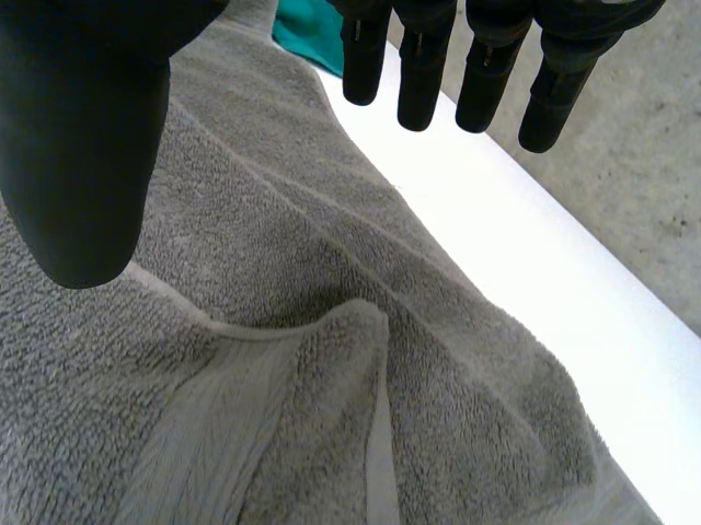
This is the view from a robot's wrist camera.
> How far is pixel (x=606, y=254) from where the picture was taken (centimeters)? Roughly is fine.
51 cm, roughly.
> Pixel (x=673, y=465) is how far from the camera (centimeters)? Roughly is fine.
Looks like 34 cm.
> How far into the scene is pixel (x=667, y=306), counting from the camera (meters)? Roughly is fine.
About 0.51 m from the camera.
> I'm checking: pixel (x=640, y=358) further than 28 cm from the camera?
yes
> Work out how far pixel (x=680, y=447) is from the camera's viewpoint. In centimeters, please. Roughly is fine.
Roughly 35 cm from the viewpoint.
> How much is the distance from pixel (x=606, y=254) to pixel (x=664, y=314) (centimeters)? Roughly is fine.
Best guess: 9 cm.
